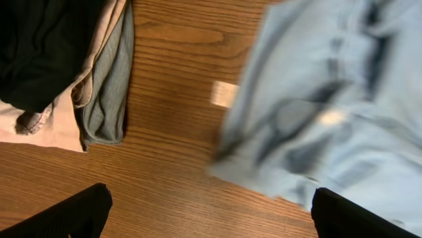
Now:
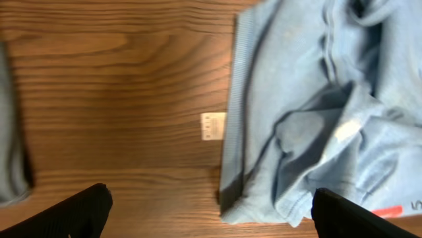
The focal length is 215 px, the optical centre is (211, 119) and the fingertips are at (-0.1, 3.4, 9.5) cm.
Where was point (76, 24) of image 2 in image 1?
[187, 20]
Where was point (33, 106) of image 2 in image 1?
[140, 75]
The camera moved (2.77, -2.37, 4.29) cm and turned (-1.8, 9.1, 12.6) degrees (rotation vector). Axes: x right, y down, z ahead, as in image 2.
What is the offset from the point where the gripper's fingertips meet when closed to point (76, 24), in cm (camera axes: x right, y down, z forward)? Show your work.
Same point in image 1: (187, 20)
Lens distortion: small
Without the rotation = (187, 20) rotated by (1.8, -9.1, -12.6) degrees = (128, 20)
Parallax in x = 128 - 76 = 52 px
Pixels from centre = 128 - 211 = -83 px
Depth = (focal length × move right - pixels from centre × move ahead) / parallax = (215 × 2.77 - (-83) × 4.29) / 52 = (595.55 - (-356.07)) / 52 = 951.62 / 52 = 18.3 cm
Right of the camera ≈ -11.6 cm
Down from the camera ≈ -8.2 cm
From the fingertips = (right, down, depth) - fingertips = (-11.6, -8.2, 18.3) - (-0.1, 3.4, 9.5) = (-11.5, -11.6, 8.8) cm
If I closed now, would that point be between the fingertips? no
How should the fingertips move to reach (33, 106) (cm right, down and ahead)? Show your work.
Same point in image 1: (140, 75)
Lens distortion: small
Without the rotation = (140, 75) rotated by (1.8, -9.1, -12.6) degrees = (90, 86)
Parallax in x = 90 - 33 = 57 px
Pixels from centre = 90 - 211 = -121 px
Depth = (focal length × move right - pixels from centre × move ahead) / parallax = (215 × 2.77 - (-121) × 4.29) / 57 = (595.55 - (-519.09)) / 57 = 1114.64 / 57 = 19.6 cm
Right of the camera ≈ -16.5 cm
Down from the camera ≈ -1.3 cm
From the fingertips = (right, down, depth) - fingertips = (-16.5, -1.3, 19.6) - (-0.1, 3.4, 9.5) = (-16.4, -4.7, 10.1) cm
If I closed now, would that point be between the fingertips? no
